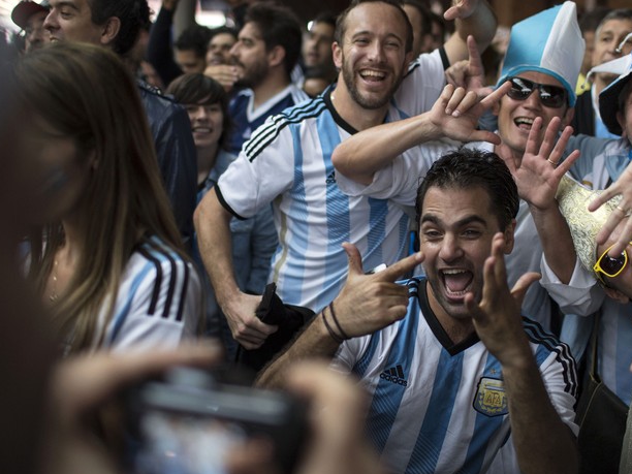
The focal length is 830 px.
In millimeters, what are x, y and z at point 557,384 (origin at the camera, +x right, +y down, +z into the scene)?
(632, 388, 2150)

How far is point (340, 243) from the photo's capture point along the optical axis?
3009mm

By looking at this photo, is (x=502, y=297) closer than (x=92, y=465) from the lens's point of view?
No

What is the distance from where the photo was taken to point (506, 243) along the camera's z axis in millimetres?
2359

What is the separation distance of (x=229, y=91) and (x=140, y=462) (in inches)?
181

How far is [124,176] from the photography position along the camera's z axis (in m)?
1.63

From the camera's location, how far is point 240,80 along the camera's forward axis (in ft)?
16.2

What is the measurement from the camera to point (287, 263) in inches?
124

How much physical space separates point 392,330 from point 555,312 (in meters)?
1.03

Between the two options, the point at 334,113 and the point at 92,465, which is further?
the point at 334,113

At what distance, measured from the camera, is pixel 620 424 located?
2.36 m

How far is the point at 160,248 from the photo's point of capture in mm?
1661

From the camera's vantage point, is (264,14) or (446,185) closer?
(446,185)

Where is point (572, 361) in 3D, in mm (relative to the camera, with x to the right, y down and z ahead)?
(698, 340, 2229)

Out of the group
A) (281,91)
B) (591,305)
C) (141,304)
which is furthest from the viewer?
(281,91)

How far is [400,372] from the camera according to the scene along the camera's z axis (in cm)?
220

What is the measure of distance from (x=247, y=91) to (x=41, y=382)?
15.0 ft

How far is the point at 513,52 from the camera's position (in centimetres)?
308

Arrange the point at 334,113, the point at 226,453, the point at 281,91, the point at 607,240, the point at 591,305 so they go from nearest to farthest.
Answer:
the point at 226,453, the point at 607,240, the point at 591,305, the point at 334,113, the point at 281,91

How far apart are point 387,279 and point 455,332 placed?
33 centimetres

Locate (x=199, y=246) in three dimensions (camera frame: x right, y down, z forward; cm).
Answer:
(-43, 3, 313)

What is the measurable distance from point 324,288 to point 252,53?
6.98ft

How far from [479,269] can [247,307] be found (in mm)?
962
